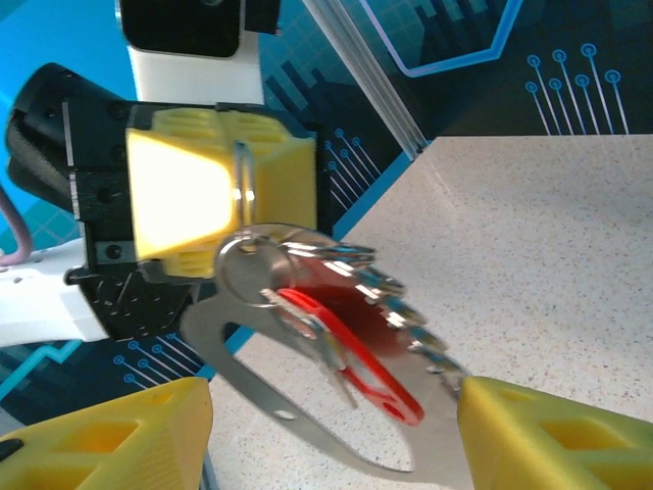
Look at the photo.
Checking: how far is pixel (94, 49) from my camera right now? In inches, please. Depth: 24.1 in.
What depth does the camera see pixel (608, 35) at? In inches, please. Maybe 17.4 in.
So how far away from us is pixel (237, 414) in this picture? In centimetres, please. I'd estimate 62.0 cm.
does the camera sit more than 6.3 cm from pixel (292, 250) yes
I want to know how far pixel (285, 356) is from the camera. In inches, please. I'd say 25.3 in.
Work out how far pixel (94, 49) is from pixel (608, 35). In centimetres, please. That's roughly 70.1 cm.
